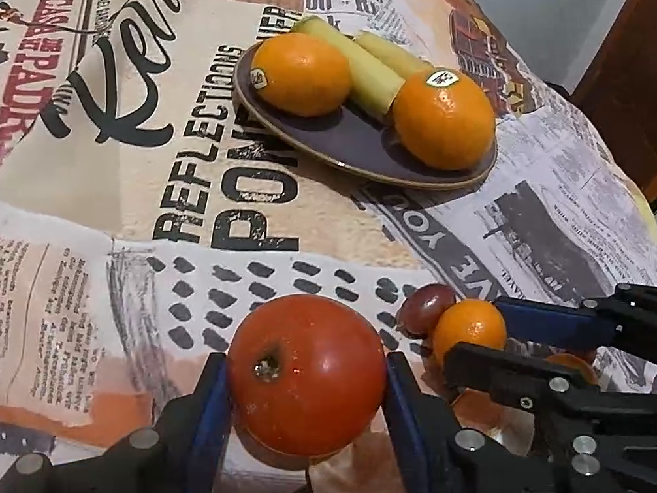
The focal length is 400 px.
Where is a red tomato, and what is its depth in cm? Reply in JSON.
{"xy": [306, 360], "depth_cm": 9.8}
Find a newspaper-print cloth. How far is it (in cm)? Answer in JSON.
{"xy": [92, 219], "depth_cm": 17.3}
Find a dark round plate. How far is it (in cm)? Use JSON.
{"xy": [346, 139], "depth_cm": 24.5}
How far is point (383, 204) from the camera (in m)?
0.222
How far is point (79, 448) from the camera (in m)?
0.112
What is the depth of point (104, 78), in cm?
22.0
